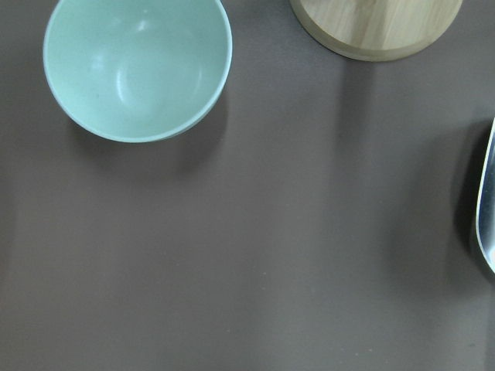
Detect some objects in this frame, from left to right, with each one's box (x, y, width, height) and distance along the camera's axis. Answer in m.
1. light green bowl: [43, 0, 189, 142], 0.303 m
2. round wooden board: [291, 0, 172, 61], 0.294 m

